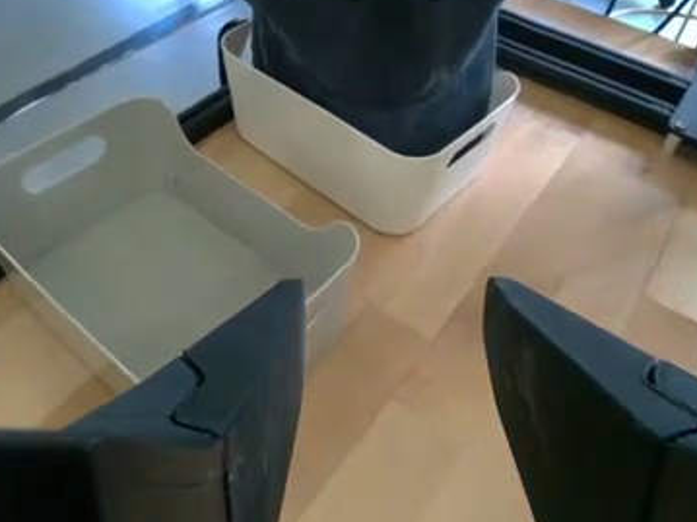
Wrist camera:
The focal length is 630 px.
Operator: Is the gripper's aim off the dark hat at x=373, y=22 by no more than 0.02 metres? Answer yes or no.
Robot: No
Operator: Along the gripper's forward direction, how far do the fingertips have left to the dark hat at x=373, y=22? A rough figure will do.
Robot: Around 12 inches to go.
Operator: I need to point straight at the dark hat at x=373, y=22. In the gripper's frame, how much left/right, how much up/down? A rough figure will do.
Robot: The gripper should go 1 inch right and 1 inch up.
